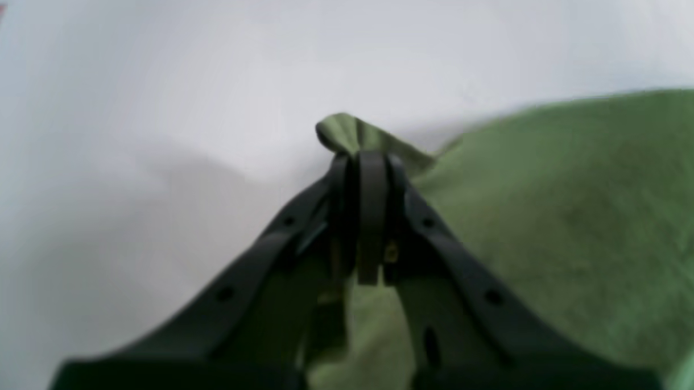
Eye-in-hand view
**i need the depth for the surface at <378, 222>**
Roughly 0.093 metres from the viewpoint.

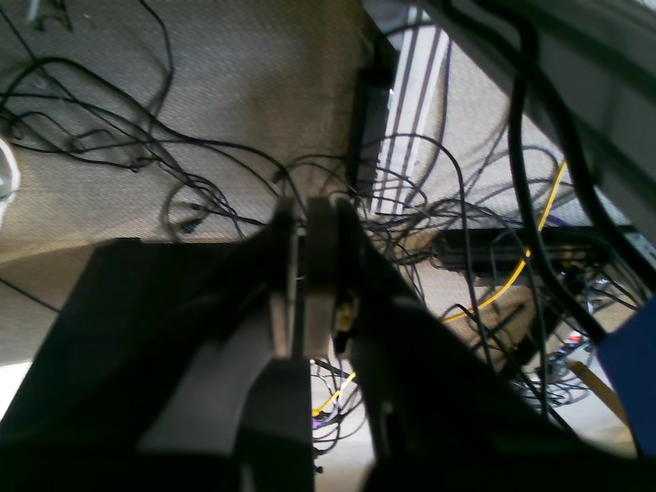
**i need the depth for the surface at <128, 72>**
Roughly 0.578 metres from the viewpoint.

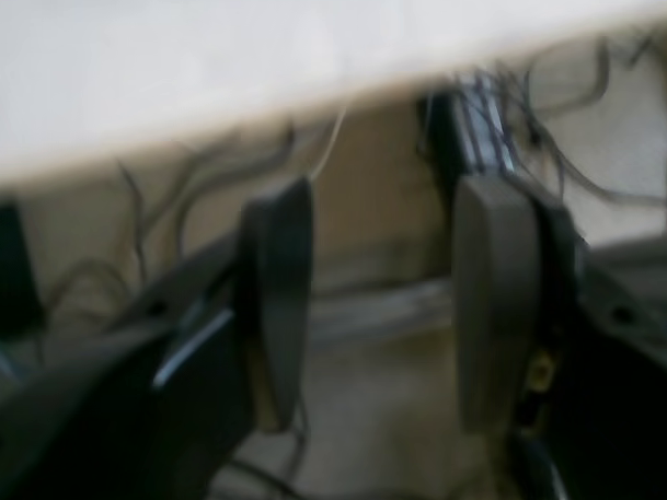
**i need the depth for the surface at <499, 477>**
Roughly 0.893 metres from the viewpoint.

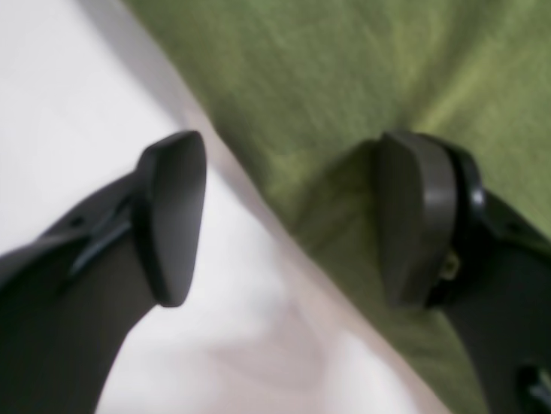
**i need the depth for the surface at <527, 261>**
Roughly 0.067 metres from the viewpoint.

